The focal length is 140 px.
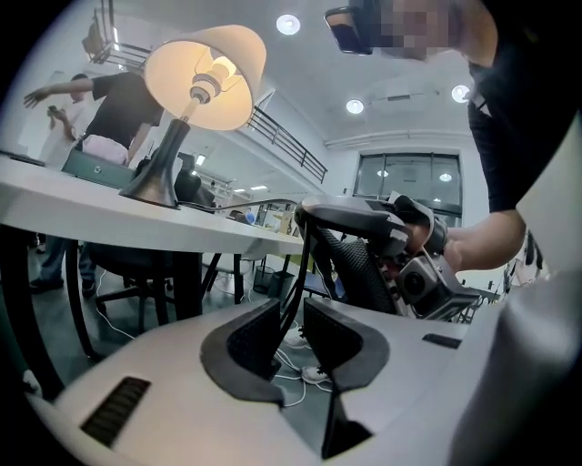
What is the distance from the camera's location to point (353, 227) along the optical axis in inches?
4.20

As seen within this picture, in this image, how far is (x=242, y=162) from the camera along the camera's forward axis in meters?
3.548

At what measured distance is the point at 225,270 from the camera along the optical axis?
2.635 feet

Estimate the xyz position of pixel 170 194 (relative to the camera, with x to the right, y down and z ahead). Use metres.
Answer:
(-0.173, -0.056, 0.159)

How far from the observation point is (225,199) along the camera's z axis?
2969 mm

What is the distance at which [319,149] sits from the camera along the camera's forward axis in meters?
4.771

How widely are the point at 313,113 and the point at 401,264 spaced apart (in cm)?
560.7

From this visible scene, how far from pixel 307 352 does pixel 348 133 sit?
6.057 metres

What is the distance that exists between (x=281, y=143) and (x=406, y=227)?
4386 millimetres

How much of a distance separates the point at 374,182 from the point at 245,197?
4.907m

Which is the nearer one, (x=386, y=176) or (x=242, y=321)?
(x=242, y=321)

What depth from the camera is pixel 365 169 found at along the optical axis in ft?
14.396

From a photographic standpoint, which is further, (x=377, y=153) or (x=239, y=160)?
(x=377, y=153)

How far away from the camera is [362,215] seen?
0.104 m

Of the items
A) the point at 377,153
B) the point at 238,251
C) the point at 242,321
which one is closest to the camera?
the point at 242,321

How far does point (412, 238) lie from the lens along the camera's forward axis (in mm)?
109

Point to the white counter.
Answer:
(73, 205)

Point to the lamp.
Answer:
(202, 75)

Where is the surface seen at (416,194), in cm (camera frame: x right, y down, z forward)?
(375.4, -115.0, 317.6)
